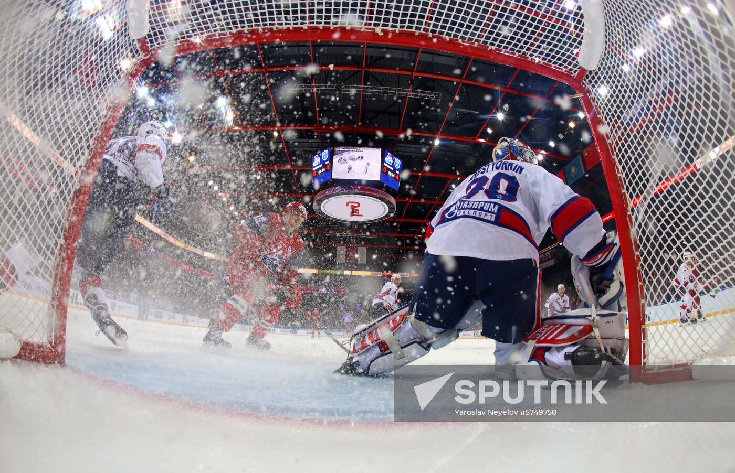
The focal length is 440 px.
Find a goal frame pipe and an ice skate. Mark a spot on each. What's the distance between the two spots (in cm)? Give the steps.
Goal frame pipe: pixel (387, 40), depth ≈ 186.1 cm
Ice skate: pixel (106, 322), depth ≈ 215.0 cm
Difference across the image ≈ 185.2 cm
Depth difference = 215.0 − 186.1 = 28.9 cm
Straight-line distance = √(difference across the image² + depth difference²) = √(185.2² + 28.9²) = 187.4 cm
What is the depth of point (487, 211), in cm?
153.6
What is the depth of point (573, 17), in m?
1.697
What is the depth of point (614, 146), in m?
1.821
